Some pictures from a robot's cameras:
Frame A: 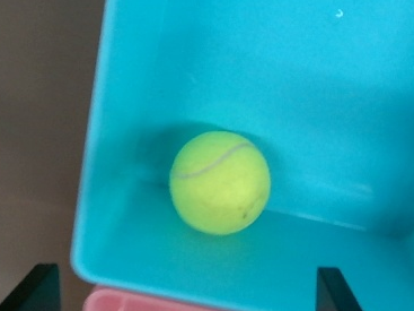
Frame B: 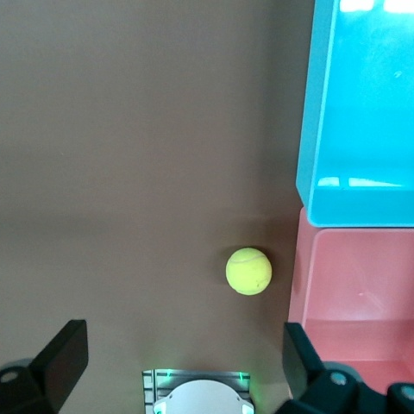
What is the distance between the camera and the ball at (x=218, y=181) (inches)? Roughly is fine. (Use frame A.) 11
